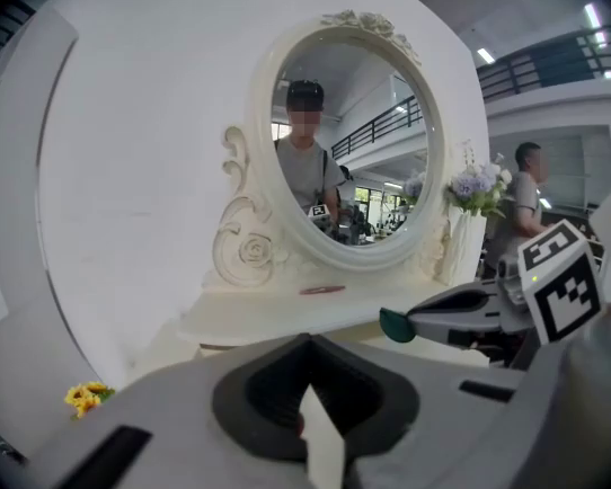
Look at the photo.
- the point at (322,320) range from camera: 10.6 in
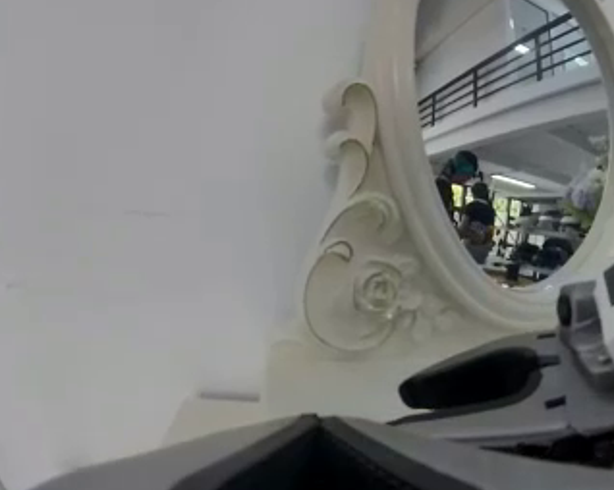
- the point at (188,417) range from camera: 13.1 in
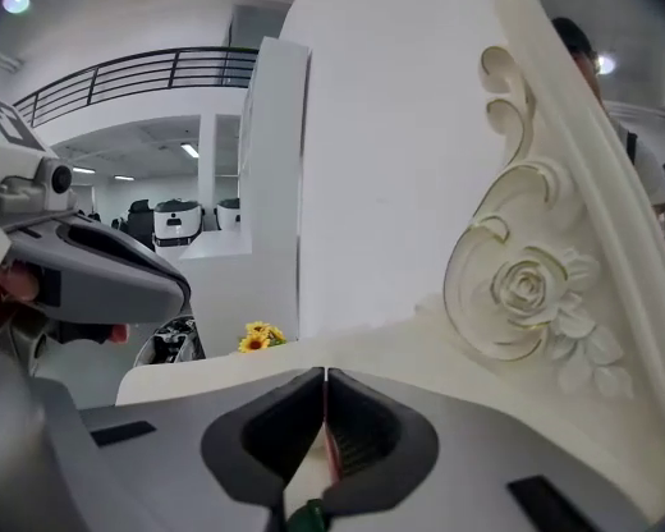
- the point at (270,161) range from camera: 33.3 in
